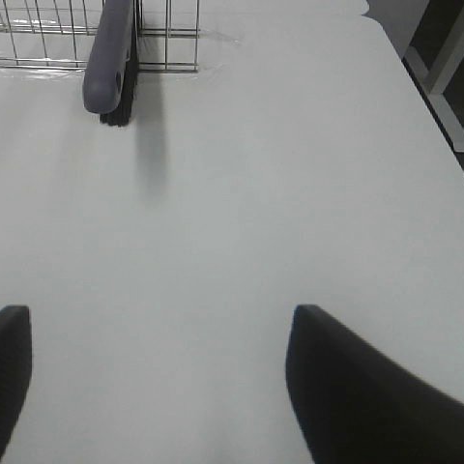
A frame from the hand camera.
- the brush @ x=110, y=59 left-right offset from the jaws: 3.3 cm left
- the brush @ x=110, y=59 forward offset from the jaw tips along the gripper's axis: 29.8 cm
